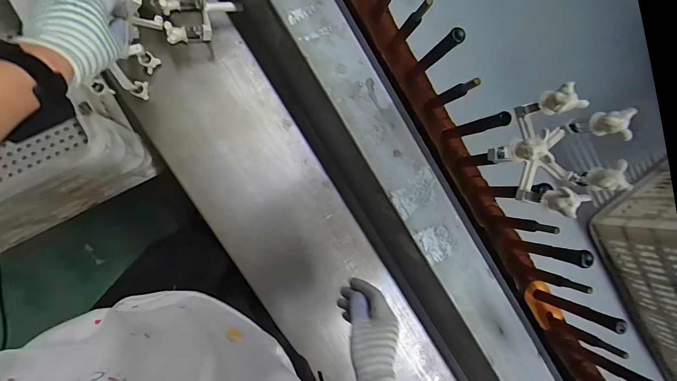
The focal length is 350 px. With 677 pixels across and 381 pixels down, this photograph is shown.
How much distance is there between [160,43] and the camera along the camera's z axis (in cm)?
63.1

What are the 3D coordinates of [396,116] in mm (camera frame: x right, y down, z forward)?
(92, -118, 553)

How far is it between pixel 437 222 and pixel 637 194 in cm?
36.7

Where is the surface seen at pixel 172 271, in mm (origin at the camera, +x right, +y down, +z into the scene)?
(-270, 132, 569)

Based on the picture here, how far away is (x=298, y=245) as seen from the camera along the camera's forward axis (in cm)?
70.2

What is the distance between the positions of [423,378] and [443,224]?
1.247 feet

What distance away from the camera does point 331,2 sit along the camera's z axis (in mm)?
537

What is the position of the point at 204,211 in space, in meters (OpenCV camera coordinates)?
(-0.252, 0.040, 0.657)

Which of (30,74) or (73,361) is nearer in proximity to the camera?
(73,361)

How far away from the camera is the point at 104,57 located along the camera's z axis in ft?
1.303

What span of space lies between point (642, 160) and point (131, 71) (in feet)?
3.196

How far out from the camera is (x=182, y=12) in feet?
2.113

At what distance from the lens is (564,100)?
0.323 meters

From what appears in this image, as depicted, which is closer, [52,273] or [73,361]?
[73,361]

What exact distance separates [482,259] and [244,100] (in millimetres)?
514

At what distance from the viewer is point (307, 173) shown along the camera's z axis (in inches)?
27.42

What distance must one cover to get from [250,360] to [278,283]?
38.5 cm

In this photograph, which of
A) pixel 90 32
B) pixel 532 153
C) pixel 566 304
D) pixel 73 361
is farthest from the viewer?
pixel 566 304

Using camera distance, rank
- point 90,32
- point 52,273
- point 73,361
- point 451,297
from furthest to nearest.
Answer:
1. point 52,273
2. point 451,297
3. point 90,32
4. point 73,361

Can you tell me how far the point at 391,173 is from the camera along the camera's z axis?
55.6 cm

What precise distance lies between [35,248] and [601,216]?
1.479 m

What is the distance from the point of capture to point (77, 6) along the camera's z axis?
14.83 inches

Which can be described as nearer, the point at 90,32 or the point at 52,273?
the point at 90,32
